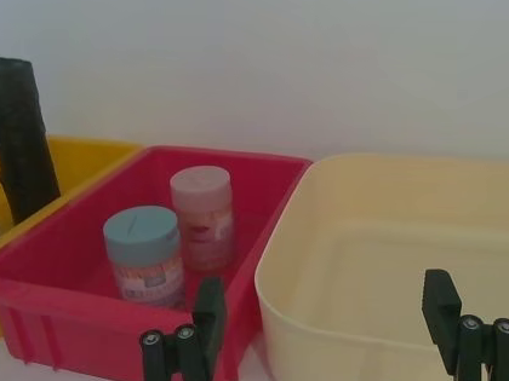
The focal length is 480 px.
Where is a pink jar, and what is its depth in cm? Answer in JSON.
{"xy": [200, 186], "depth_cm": 37.5}
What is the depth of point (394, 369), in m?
0.234
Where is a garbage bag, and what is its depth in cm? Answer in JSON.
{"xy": [6, 88], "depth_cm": 40.7}
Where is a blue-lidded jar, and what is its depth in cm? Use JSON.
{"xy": [141, 235], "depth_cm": 30.9}
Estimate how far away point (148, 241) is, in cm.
30.5
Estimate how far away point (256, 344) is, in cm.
33.4
